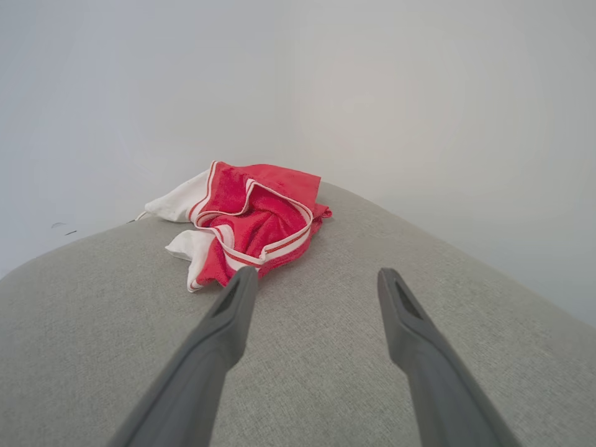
How far from the point at (104, 156) is the point at (187, 202) in centimeters?
Answer: About 61.4cm.
Which is the more distant of the point at (187, 202) and the point at (192, 71)?
Answer: The point at (192, 71) is deeper.
Tell me the distance between the point at (571, 274) and the point at (546, 282). Use centimeters.
Answer: I'd say 3.8cm.
From where this photo was taken, how far away is the point at (571, 274) in centimeters?
Answer: I'd estimate 42.2cm.
How far off is the point at (265, 403) from whoever took this picture in centimeters?
Answer: 21.2cm from the camera.
Please report how much more distance separates the camera from the point at (423, 67) than from the point at (546, 282). Use centimeters.
Answer: Close to 7.2cm.
What's the depth to the point at (104, 156) in centimeters?
Answer: It's roughly 86.7cm from the lens.
